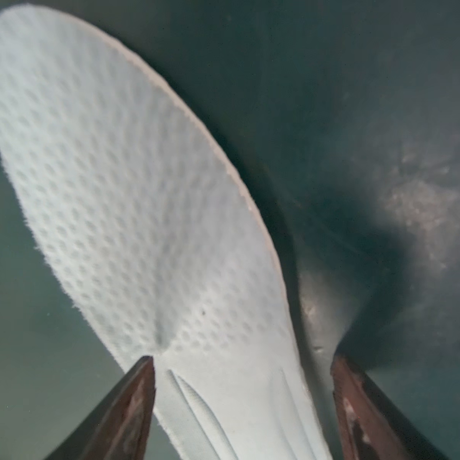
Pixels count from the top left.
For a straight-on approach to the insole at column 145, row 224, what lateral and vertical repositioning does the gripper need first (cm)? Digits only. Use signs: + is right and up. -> (-3.1, 4.9)
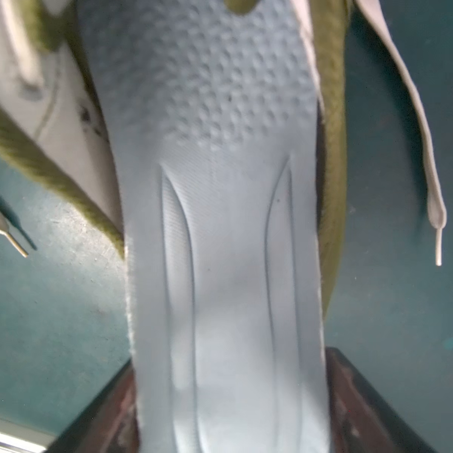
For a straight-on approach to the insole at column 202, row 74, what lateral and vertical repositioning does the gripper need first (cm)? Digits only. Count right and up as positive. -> (-0.7, 9.1)
